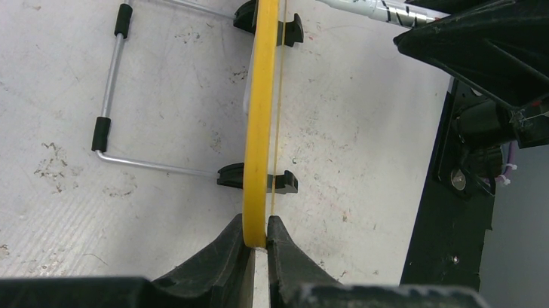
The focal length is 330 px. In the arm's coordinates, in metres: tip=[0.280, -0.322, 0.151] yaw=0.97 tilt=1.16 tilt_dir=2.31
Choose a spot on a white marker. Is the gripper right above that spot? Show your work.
White marker: pixel (402, 14)
Going straight down, the gripper lands at: (189, 237)
Gap right in the picture ≈ 0.059 m
Gap up in the picture ≈ 0.102 m
Picture right, in the arm's axes = (cos(yaw), sin(yaw)) = (cos(0.97), sin(0.97)) = (0.565, 0.825)
Picture up, in the arm's axes = (-sin(yaw), cos(yaw)) = (-0.825, 0.565)
Move = gap right × picture right + gap up × picture up = 0.059 × (0.565, 0.825) + 0.102 × (-0.825, 0.565) = (-0.051, 0.106) m
New position = tip + move = (0.280, -0.322) + (-0.051, 0.106) = (0.229, -0.216) m
Length of the move = √((-0.051)² + 0.106²) = 0.118 m
Lined up (within 0.02 m)? 0.118 ≥ 0.02, so no
